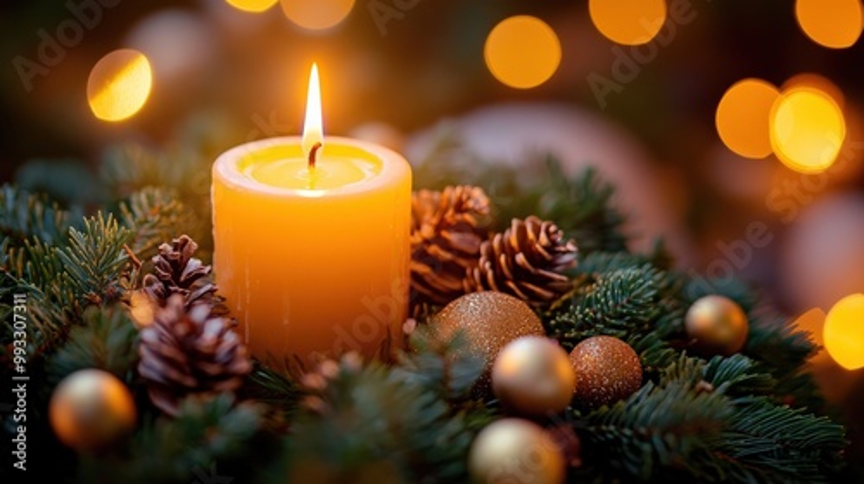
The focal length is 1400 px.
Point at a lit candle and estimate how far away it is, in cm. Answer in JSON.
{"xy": [311, 242], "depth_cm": 48.0}
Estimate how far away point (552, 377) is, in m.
0.44
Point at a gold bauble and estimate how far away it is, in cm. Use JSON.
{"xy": [488, 324], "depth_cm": 49.3}
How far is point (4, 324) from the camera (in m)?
0.47
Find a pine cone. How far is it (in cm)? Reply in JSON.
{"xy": [444, 241], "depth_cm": 55.2}
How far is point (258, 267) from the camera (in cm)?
48.3
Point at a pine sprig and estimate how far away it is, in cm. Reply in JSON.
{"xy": [617, 306], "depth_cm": 51.0}
